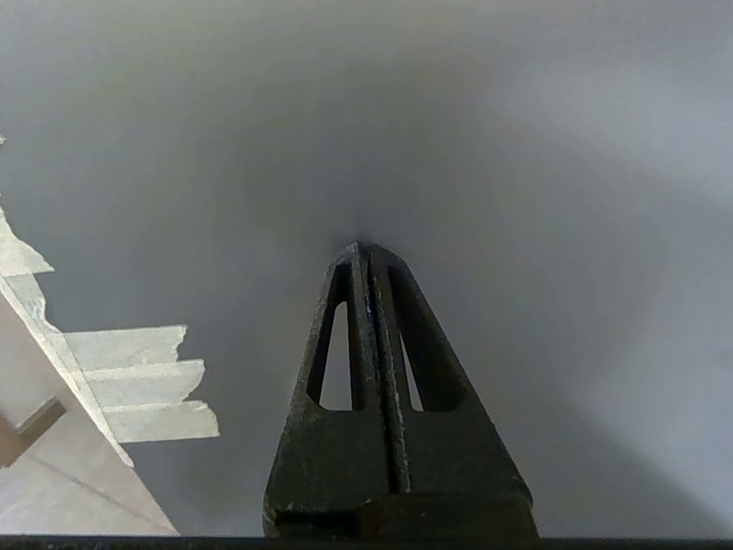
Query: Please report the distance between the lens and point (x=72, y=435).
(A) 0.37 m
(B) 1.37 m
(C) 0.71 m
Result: B
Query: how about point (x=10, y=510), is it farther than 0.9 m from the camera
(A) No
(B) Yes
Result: B
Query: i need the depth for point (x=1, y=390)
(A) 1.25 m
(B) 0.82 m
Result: A
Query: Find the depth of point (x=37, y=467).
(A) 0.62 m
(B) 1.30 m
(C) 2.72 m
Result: B
